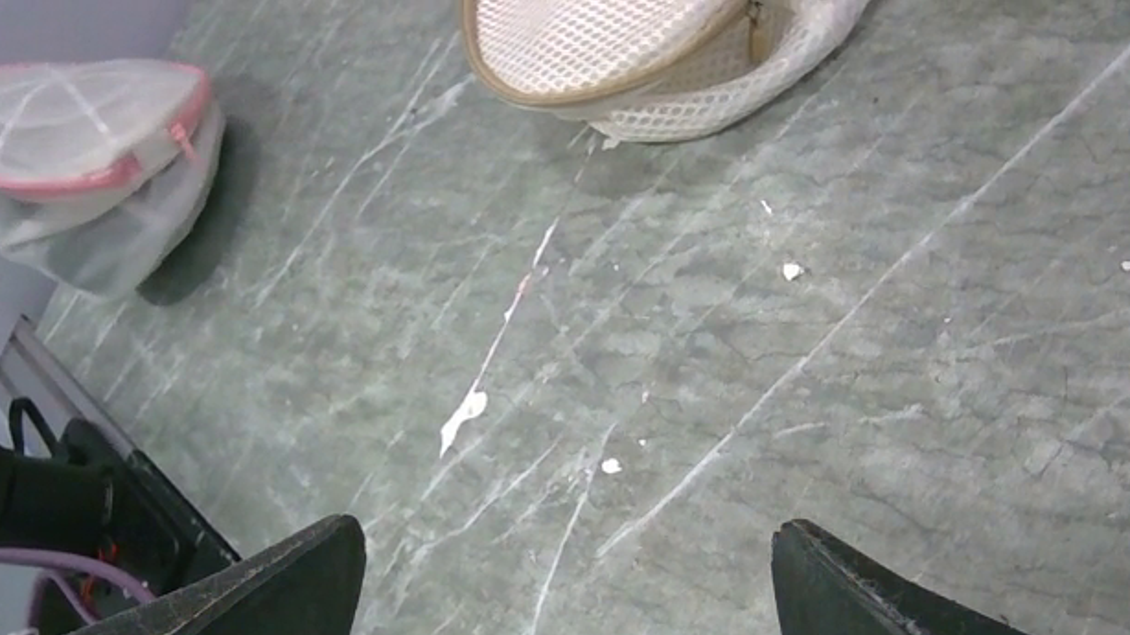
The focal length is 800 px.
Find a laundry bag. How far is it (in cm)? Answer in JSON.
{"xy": [103, 129], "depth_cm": 45.0}
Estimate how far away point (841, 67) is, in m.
0.285
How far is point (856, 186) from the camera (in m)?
0.269
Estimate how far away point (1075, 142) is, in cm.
23.3
